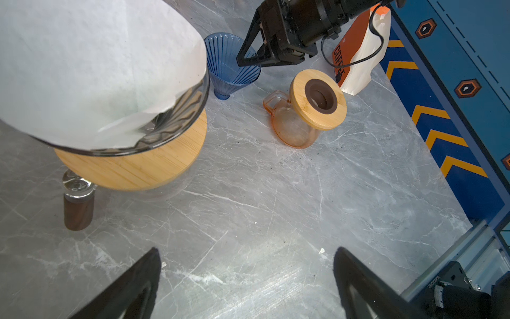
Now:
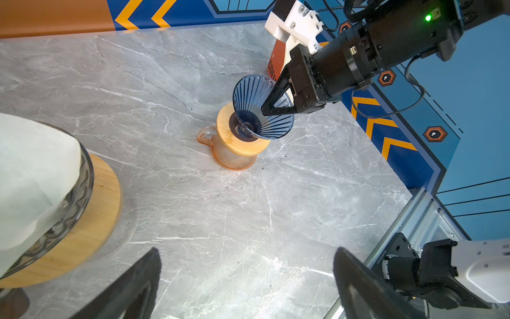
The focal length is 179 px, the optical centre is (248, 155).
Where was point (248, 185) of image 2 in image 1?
[301, 166]
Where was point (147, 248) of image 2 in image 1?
[198, 201]
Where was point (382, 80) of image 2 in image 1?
[461, 90]
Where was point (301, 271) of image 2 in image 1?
hidden
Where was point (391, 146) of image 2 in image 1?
[453, 167]
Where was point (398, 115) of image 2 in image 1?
[472, 133]
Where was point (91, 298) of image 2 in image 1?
[142, 234]
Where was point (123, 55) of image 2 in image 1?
[197, 10]
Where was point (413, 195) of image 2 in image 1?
[473, 226]
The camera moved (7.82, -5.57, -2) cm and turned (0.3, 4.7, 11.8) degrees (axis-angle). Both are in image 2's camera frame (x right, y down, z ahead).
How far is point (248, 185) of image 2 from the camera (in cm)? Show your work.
In image 1: (301, 166)
Lens distortion: small
Without the rotation = (301, 166) rotated by (-0.3, -4.7, -11.8) degrees = (287, 157)
Disparity in x = 287 − 248 = 39 px
Pixels from centre = 287 − 248 = 39 px
Depth = (focal length × move right − pixels from centre × move ahead) / disparity = (179 × 7.82 − 39 × (-2)) / 39 = (1399.78 − (-78)) / 39 = 1477.78 / 39 = 37.9 cm
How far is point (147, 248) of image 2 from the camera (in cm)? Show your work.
In image 1: (198, 201)
Lens distortion: small, but non-square pixels can throw off triangulation
Depth ≈ 28.2 cm
